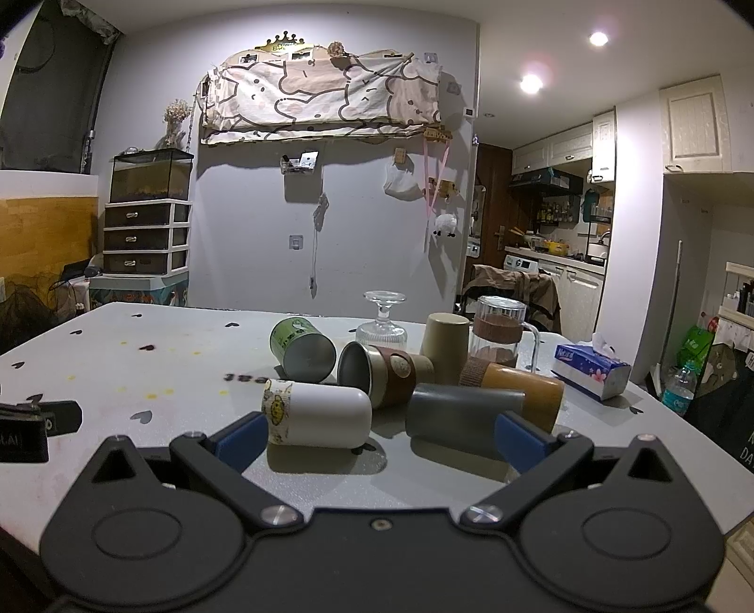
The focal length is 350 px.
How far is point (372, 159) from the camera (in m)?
1.223
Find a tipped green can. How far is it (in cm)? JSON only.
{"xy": [302, 349], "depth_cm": 43.3}
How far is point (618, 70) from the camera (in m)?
1.114
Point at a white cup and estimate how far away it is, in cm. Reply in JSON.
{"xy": [321, 415], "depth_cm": 30.0}
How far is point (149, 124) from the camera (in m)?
1.072
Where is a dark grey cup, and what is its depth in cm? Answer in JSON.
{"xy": [462, 415], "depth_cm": 31.9}
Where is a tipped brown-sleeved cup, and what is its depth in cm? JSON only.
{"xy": [387, 377], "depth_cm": 37.5}
